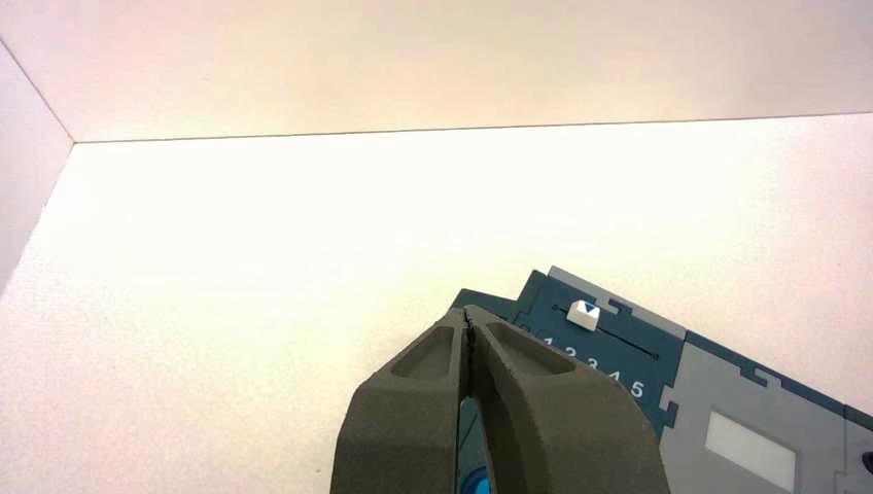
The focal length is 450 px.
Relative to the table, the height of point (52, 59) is 9.4 cm.
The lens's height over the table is 35.1 cm.
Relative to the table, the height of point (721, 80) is 6.0 cm.
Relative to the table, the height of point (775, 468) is 8.6 cm.
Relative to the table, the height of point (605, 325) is 8.7 cm.
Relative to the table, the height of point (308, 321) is 0.0 cm.
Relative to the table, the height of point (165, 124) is 2.1 cm.
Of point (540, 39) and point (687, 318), point (687, 318) is lower.
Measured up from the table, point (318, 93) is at 5.3 cm.
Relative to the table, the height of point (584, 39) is 11.0 cm.
